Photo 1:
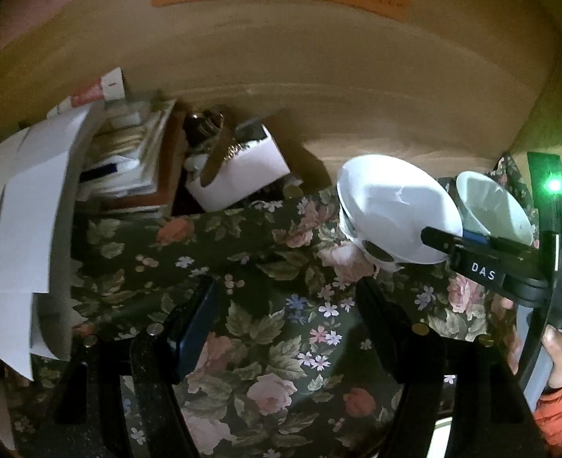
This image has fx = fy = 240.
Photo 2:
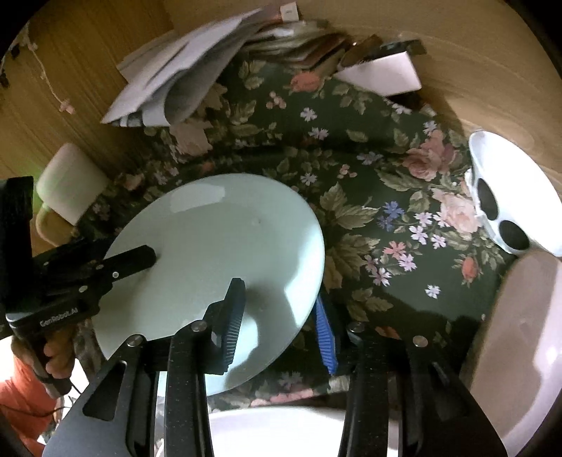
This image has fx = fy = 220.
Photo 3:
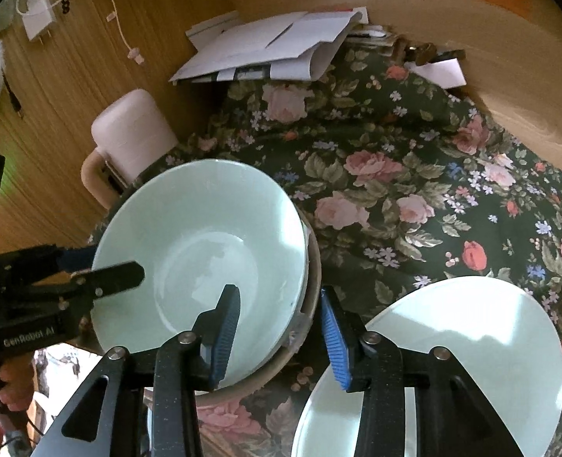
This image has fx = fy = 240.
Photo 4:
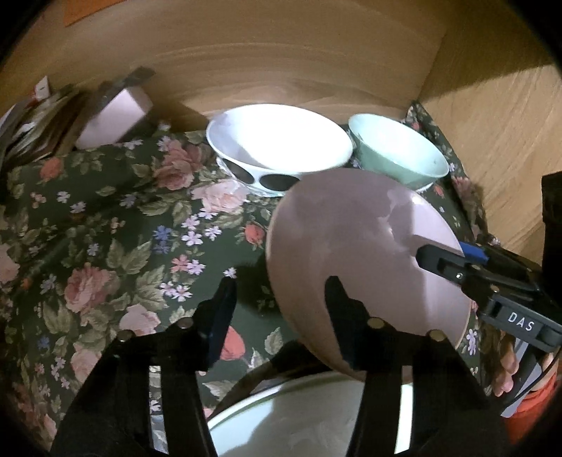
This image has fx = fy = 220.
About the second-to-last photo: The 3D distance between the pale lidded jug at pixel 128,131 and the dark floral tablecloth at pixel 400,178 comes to 10.8in.
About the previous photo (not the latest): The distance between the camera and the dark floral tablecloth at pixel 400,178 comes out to 8.4in.
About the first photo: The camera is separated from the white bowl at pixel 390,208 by 10.2in.
